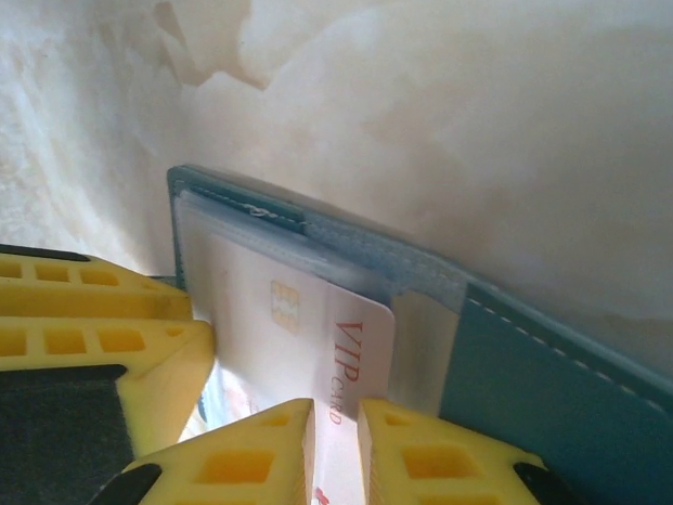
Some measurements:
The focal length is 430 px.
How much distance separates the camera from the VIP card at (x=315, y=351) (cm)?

About 10.0 centimeters.

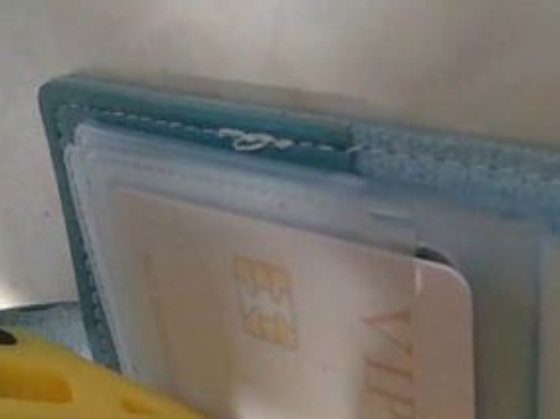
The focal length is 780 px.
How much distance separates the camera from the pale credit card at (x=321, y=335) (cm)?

About 9.2 centimeters.

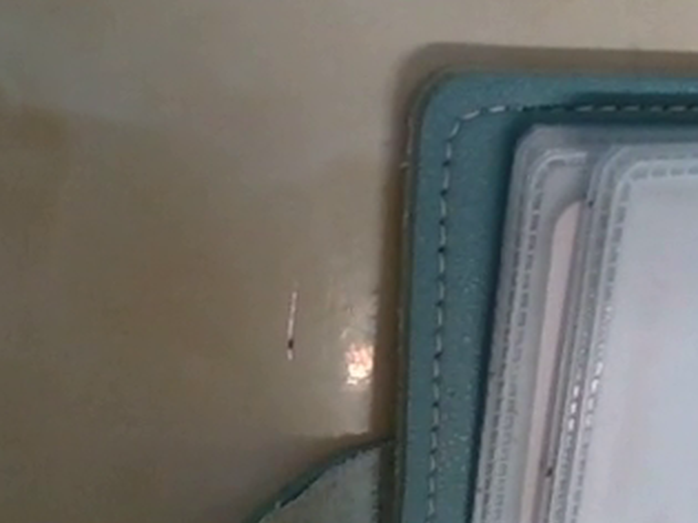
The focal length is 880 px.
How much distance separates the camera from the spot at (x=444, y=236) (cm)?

About 9.0 centimeters.

